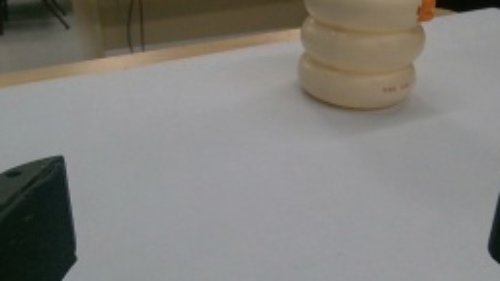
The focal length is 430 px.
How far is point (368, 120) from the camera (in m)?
0.345
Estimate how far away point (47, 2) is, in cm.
310.2
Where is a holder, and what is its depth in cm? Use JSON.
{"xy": [364, 38], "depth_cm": 32.6}
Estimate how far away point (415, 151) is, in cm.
30.6
